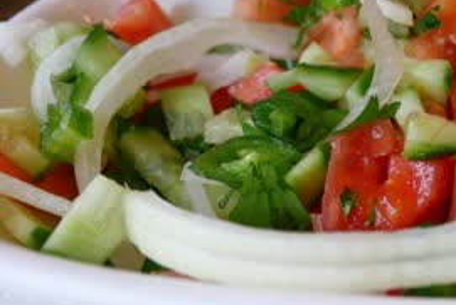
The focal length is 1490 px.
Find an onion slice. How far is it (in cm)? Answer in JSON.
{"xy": [169, 61], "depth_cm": 32.7}
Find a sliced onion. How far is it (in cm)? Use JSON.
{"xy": [411, 268], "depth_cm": 25.2}
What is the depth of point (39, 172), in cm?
29.7
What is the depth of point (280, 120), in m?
0.296
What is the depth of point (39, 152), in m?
0.299
